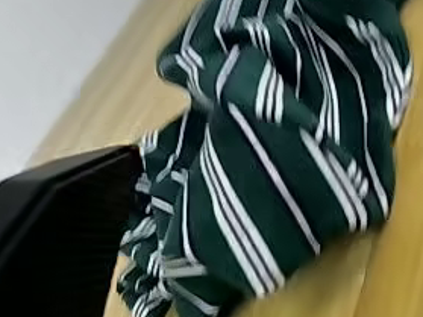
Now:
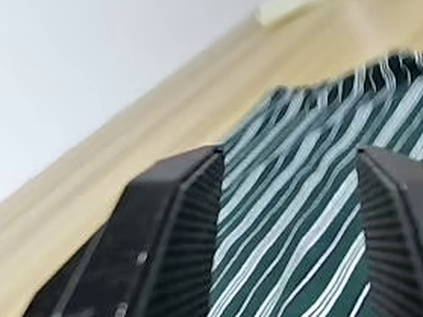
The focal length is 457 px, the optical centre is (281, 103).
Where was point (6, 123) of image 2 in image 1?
out of view
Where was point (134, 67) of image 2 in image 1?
[58, 62]
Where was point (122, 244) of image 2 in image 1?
on the gripper
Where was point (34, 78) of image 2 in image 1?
out of view
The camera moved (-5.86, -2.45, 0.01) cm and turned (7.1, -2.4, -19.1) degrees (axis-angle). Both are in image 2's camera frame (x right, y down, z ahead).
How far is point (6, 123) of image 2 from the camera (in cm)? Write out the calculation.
In image 1: out of view, so can't triangulate
Estimated depth ≈ 64.6 cm
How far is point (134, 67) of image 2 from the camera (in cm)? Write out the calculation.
In image 1: (58, 62)
Lens distortion: small
With the camera's turn undone = (58, 62) rotated by (-7.1, 2.4, 19.1) degrees = (99, 53)
Shift in x = 99 - 134 = -35 px
Pixels from centre = 99 - 281 = -182 px
Depth = (focal length × move right - pixels from centre × move ahead) / shift = (457 × (-5.86) - (-182) × 0.01) / (-35) = (-2678.02 - (-1.82)) / (-35) = -2676.2 / (-35) = 76.5 cm
